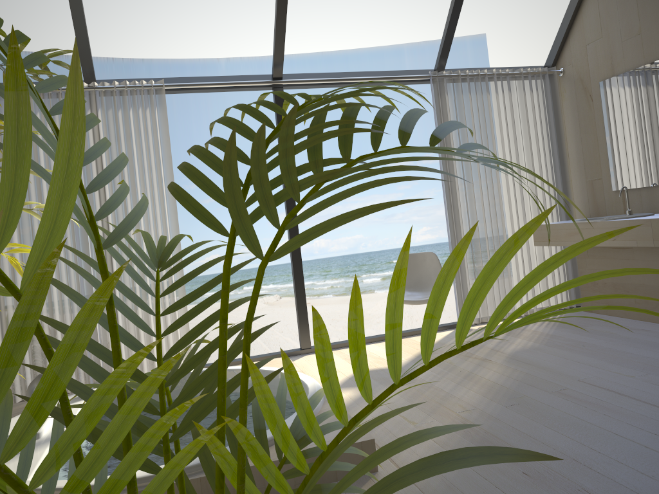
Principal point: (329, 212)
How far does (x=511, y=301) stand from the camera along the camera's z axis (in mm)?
501

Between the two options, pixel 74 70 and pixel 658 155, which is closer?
pixel 74 70

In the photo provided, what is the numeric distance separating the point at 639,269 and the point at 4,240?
1.67ft

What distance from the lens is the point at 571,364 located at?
3287 millimetres

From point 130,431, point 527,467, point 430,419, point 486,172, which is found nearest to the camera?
point 130,431

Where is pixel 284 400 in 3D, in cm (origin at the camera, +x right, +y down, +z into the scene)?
(-7, 28, 86)

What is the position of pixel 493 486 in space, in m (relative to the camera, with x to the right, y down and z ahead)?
(0.56, 0.93, 1.94)

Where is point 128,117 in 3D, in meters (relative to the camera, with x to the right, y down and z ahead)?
(-1.39, -0.66, 3.94)

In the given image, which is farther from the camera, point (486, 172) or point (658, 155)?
point (486, 172)

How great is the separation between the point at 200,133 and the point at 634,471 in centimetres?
1342

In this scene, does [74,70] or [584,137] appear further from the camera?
[584,137]

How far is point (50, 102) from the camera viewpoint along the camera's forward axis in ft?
12.5

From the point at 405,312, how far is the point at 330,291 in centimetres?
205

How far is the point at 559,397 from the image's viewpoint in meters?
2.76

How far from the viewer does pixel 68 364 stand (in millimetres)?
383

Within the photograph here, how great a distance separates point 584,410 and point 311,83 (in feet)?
9.44

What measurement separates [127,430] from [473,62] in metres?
15.6

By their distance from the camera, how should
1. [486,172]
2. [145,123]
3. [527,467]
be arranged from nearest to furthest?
[527,467] < [145,123] < [486,172]

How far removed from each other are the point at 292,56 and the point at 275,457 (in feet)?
45.2

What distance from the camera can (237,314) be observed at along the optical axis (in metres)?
14.3

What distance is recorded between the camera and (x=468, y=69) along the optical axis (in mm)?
4866

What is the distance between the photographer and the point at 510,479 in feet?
6.49

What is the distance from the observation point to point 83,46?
3810 millimetres
